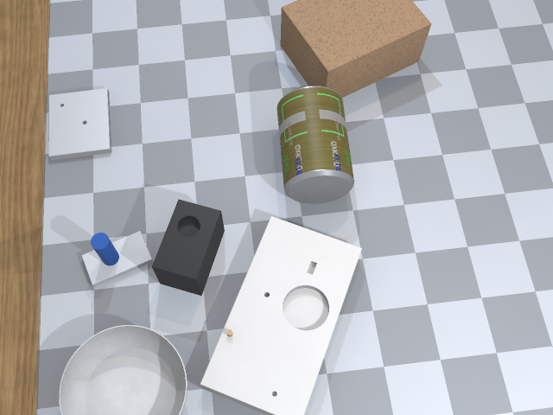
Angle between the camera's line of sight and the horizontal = 65°
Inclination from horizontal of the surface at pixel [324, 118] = 15°
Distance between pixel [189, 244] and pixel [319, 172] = 14.8 cm
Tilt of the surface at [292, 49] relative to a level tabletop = 90°
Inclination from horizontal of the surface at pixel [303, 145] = 24°
